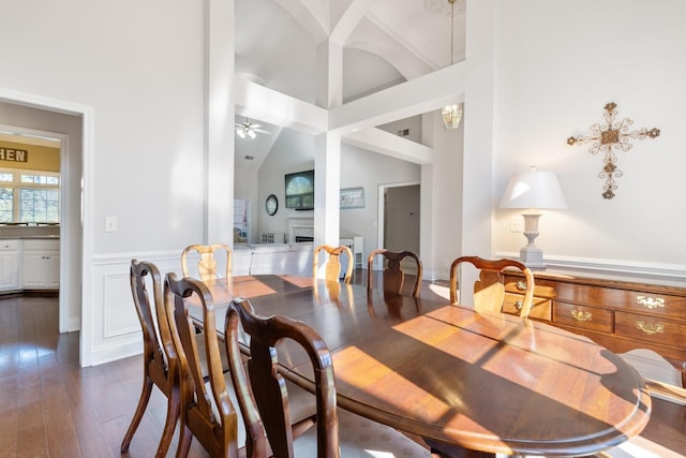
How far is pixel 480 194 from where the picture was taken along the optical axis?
2.53m

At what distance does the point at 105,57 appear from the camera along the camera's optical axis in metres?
2.54

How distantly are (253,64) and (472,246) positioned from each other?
5978mm

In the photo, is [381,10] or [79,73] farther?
[381,10]

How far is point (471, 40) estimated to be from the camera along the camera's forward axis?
8.59ft

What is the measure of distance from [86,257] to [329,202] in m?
2.54

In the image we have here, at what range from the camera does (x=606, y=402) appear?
29.2 inches

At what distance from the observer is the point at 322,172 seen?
4.09 meters

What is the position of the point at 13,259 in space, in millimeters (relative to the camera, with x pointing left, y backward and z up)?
(4682, -4426, -426)

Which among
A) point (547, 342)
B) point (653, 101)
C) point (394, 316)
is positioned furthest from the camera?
point (653, 101)

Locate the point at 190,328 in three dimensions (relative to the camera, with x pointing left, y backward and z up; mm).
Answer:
(481, -981, -314)

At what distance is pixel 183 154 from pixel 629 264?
3575mm

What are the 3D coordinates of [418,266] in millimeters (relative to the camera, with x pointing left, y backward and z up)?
(-456, -1879, -226)

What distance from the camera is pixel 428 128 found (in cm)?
621

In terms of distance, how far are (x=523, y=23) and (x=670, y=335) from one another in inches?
90.6

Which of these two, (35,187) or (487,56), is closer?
(487,56)

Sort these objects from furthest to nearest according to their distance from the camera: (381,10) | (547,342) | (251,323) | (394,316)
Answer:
1. (381,10)
2. (394,316)
3. (547,342)
4. (251,323)

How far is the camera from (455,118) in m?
4.31

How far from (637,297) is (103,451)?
2.89 m

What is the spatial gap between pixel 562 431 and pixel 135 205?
10.2ft

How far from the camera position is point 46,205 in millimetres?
5879

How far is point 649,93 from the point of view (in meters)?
1.96

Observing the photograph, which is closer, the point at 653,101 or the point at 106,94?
the point at 653,101
